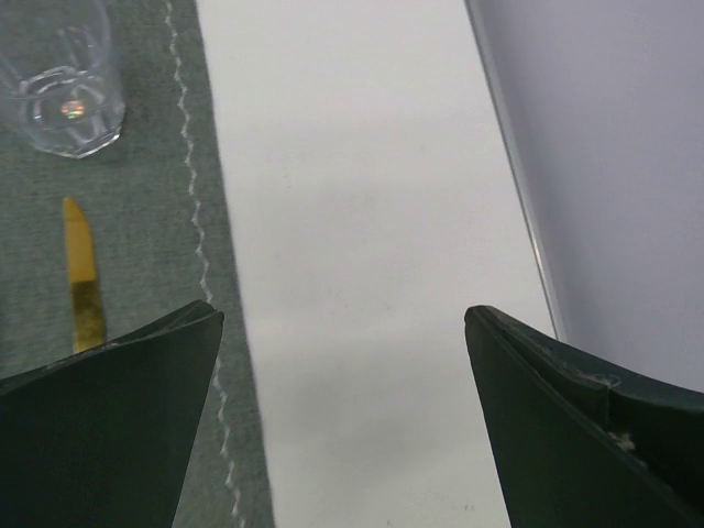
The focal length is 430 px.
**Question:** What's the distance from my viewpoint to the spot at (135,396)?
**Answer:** From the lens, the spot at (135,396) is about 9.2 cm away.

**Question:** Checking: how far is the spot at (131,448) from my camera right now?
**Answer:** Looking through the camera, the spot at (131,448) is about 9.0 cm away.

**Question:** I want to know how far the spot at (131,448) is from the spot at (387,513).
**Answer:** The estimated distance from the spot at (387,513) to the spot at (131,448) is 26.2 cm.

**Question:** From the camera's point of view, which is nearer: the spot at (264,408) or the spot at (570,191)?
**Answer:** The nearer to the camera, of the spot at (264,408) and the spot at (570,191), is the spot at (264,408).

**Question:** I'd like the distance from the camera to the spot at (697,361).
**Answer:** In this image, the depth of the spot at (697,361) is roughly 30.6 cm.

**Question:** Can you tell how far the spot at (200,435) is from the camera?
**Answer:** The spot at (200,435) lies at roughly 27.6 cm from the camera.

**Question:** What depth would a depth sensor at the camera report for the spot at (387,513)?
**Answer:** The camera is separated from the spot at (387,513) by 30.1 cm.

